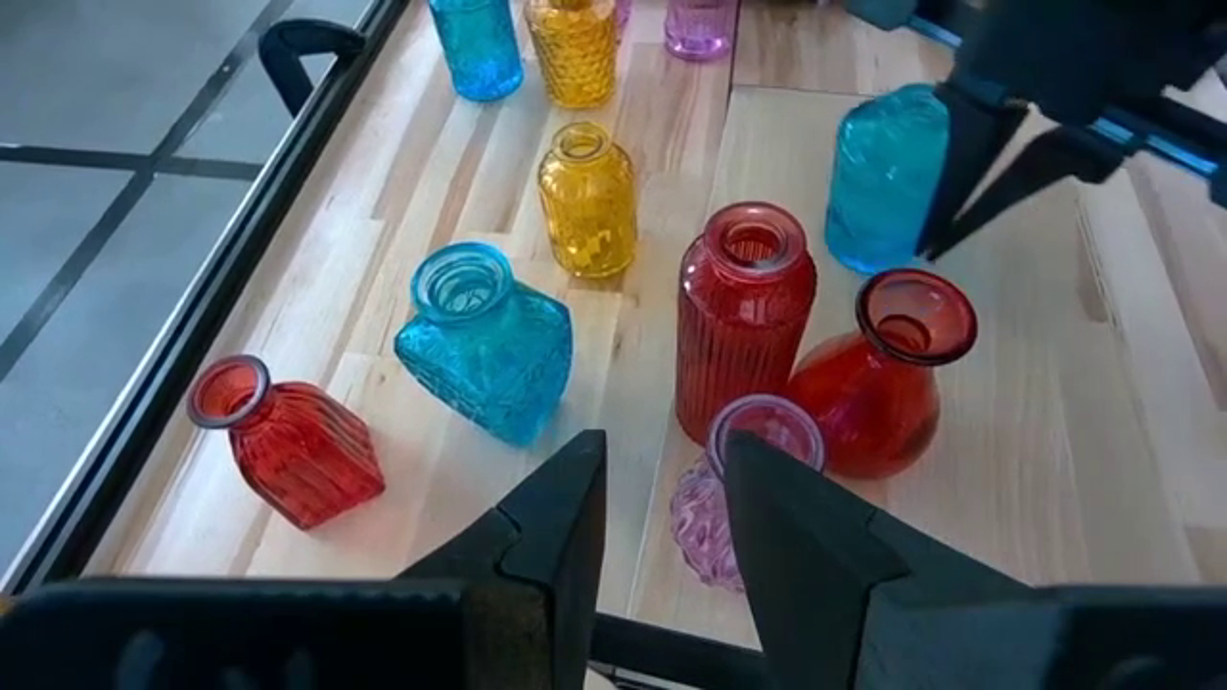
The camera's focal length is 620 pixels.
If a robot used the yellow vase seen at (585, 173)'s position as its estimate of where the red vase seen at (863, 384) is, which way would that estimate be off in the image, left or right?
left
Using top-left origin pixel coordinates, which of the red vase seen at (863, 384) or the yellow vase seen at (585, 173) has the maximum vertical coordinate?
the red vase
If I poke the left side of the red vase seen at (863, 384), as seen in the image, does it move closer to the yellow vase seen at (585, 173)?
no
